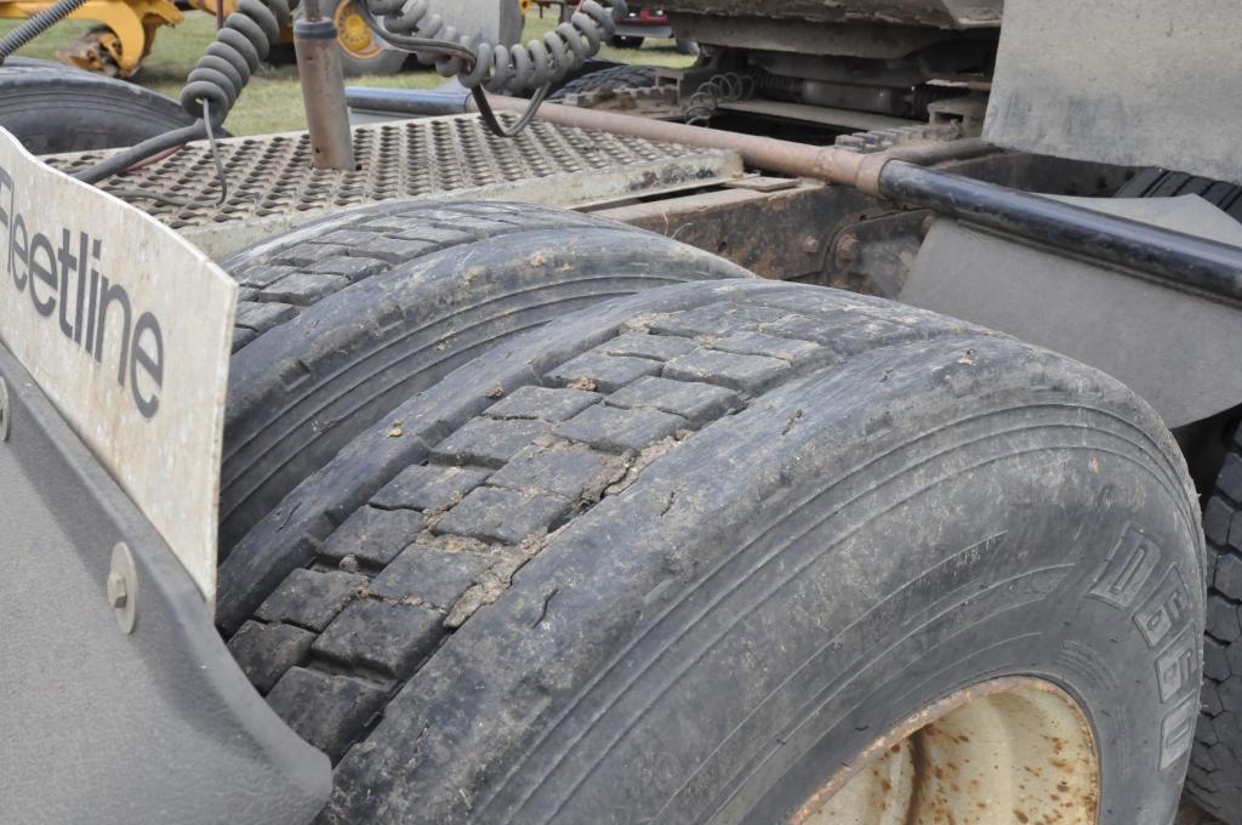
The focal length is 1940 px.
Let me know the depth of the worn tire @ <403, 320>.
160.9 cm
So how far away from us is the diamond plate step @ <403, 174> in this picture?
230.3 cm
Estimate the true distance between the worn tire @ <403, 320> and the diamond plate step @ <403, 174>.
72.8 cm
